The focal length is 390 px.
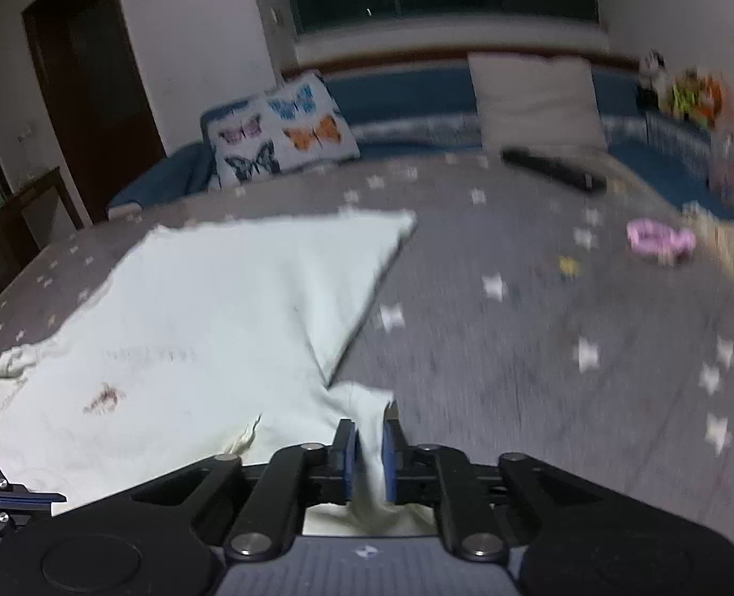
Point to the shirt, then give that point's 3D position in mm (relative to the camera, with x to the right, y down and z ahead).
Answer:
(208, 311), at (-148, 11, 347)

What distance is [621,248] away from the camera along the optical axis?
0.325m

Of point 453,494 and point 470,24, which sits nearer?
point 453,494

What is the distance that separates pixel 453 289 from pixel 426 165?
1.013 ft

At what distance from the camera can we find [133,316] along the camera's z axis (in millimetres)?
372

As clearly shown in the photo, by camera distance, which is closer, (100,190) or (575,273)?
(575,273)

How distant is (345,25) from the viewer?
6.857ft

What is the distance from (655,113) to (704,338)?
1866 millimetres

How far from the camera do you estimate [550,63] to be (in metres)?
1.409

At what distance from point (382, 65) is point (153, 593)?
7.517 feet

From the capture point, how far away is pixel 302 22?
2149mm

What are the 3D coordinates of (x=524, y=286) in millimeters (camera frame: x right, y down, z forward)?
(128, -11, 302)

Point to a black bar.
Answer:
(552, 171)

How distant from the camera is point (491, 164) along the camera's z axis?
0.530 metres

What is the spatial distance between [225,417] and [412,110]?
1.809 m

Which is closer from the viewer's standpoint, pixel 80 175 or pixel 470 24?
pixel 470 24

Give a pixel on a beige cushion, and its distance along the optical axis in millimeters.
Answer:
[536,99], 1472 millimeters

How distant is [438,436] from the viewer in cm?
21.0

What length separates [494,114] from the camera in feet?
5.086

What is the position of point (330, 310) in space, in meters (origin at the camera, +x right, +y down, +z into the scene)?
(-0.029, 0.009, 0.308)
